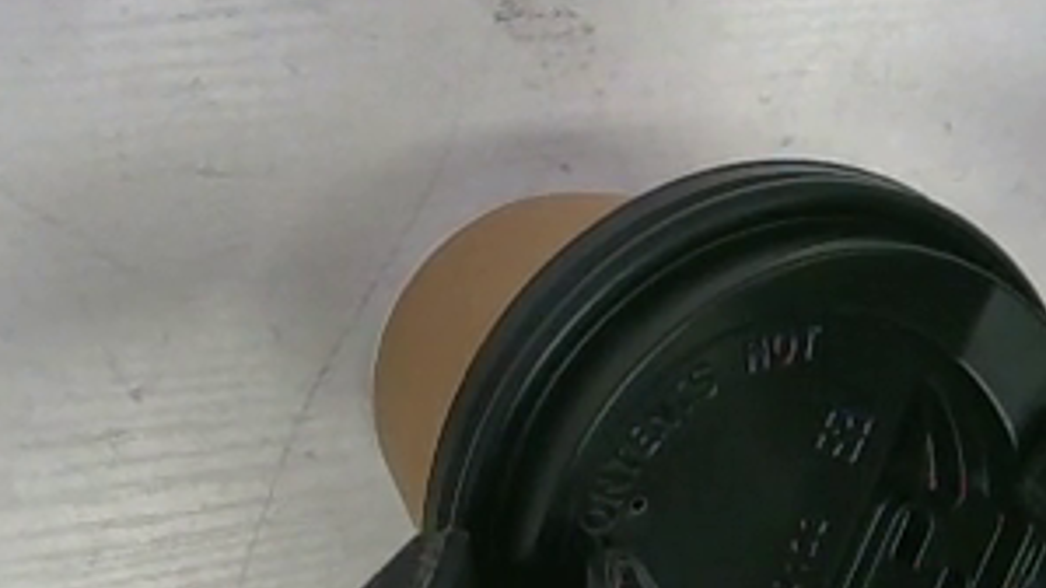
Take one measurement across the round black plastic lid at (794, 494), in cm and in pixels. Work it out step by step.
True size ≈ 7.0 cm
Opposite edges: (431, 505), (1012, 488)
Apparent size = sqrt((1012 - 431)^2 + (505 - 488)^2) = 581 px
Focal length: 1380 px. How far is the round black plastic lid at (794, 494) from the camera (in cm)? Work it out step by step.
Depth = focal length * true size / apparent size = 1380 * 7.0 / 581 = 16.6 cm
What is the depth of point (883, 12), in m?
0.257
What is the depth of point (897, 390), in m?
0.160
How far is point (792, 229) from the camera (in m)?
0.153
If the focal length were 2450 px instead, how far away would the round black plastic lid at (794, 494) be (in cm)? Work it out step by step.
Depth = focal length * true size / apparent size = 2450 * 7.0 / 581 = 29.5 cm
